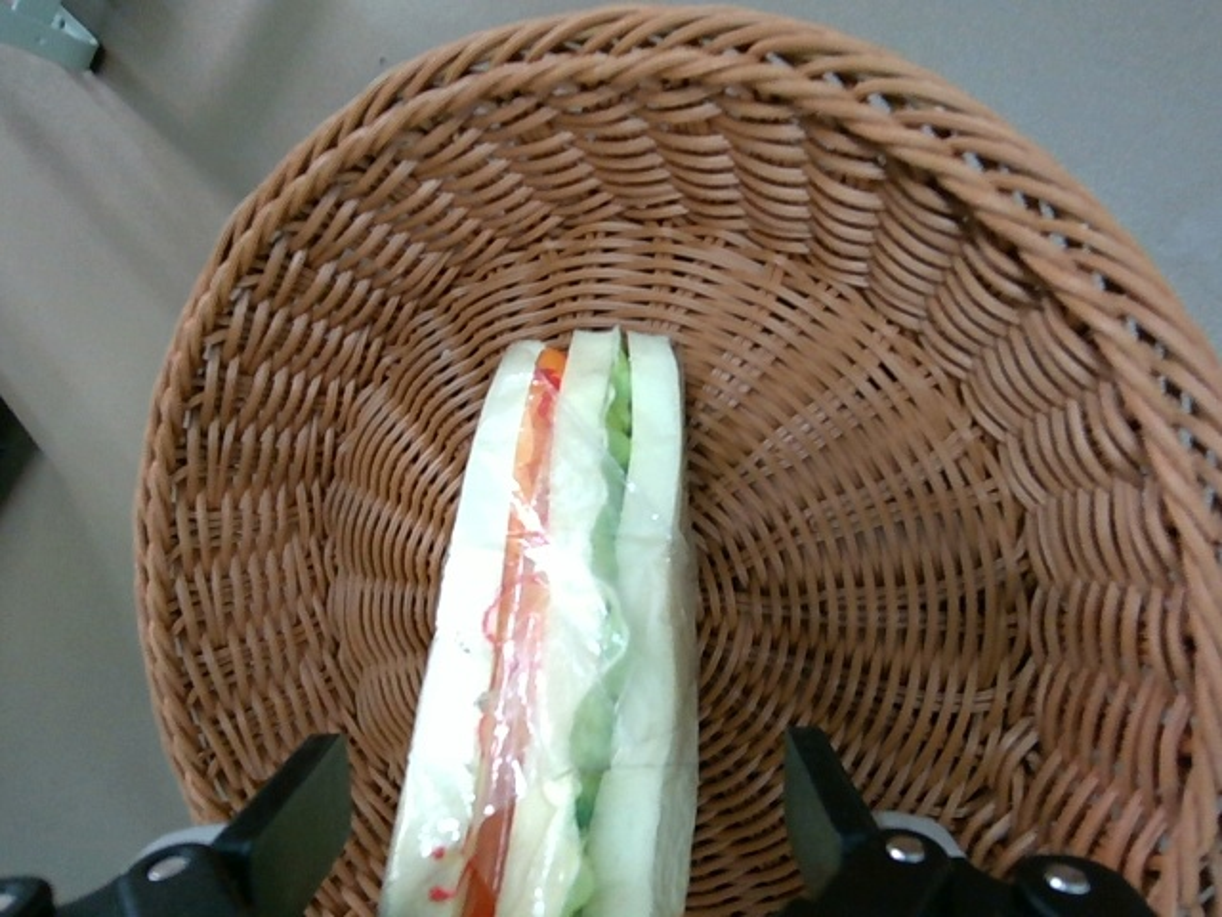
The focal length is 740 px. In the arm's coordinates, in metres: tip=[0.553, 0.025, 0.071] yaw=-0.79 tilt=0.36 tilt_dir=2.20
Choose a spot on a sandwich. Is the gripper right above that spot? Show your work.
Sandwich: at (558, 669)
Where the gripper would land: (561, 706)
Offset right in the image ~ 0.010 m
Offset up in the image ~ 0.018 m
Image right, in the arm's axes = (cos(yaw), sin(yaw)) = (cos(-0.79), sin(-0.79)) = (0.704, -0.710)
Image up, in the arm's axes = (-sin(yaw), cos(yaw)) = (0.710, 0.704)
Move = offset right * image right + offset up * image up = 0.010 * (0.704, -0.710) + 0.018 * (0.710, 0.704) = (0.020, 0.006) m
Goal = tip + move = (0.553, 0.025) + (0.020, 0.006) = (0.573, 0.031) m
Length of the move = sqrt(0.020**2 + 0.006**2) = 0.021 m
Lined up (within 0.02 m)? 0.021 >= 0.02, so no
